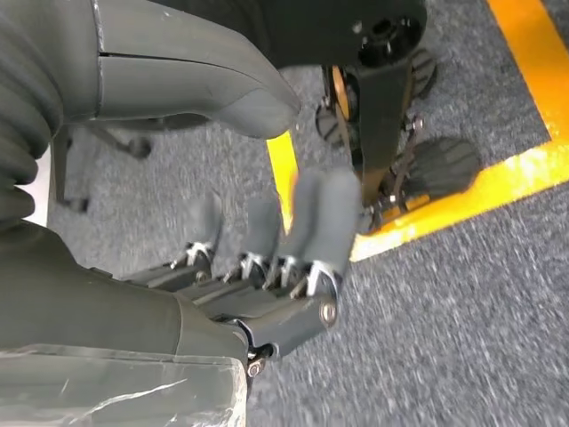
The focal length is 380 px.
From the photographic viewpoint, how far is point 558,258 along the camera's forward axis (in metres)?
0.611

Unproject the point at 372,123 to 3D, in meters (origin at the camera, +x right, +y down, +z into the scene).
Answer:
(0.103, -0.106, 0.447)

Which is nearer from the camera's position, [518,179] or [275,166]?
[518,179]

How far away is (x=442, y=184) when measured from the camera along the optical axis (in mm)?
725

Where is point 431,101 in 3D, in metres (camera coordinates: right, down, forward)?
(0.311, -0.235, 0.799)

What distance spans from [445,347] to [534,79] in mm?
519

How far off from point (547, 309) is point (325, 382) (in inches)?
17.85

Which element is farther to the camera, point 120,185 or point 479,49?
point 120,185

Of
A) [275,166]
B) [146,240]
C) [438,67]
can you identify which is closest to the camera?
[438,67]

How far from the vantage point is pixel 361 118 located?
43.9 centimetres

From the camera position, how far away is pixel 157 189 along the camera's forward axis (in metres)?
1.320

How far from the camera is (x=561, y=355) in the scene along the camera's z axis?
0.585 m

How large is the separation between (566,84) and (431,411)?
2.073 ft

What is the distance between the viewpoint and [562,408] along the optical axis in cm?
57.1

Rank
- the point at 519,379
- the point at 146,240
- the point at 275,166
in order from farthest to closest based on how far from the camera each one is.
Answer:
the point at 146,240 → the point at 275,166 → the point at 519,379

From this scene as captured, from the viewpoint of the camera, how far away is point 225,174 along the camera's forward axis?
1.138 m

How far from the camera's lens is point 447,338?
692 millimetres

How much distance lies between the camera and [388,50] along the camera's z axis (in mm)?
344

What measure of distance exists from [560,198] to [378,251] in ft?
1.111

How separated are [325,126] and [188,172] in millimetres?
514

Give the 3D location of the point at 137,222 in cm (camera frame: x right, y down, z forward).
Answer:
(-51.7, 3.3, 136.0)

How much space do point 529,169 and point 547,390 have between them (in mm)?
368

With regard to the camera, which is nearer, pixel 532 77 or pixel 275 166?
pixel 532 77
